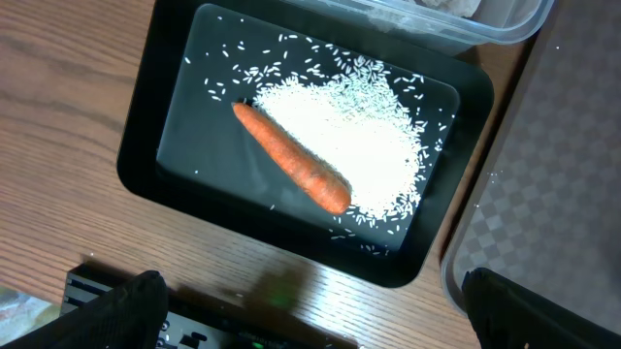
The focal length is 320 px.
The longest visible dimension of the carrot seen at (290, 158) is 13 cm.
The direct distance between the carrot seen at (290, 158) and the black tray seen at (189, 145) works out to 10 cm.
The range from the camera to the rice seen at (364, 122) is 28 cm.
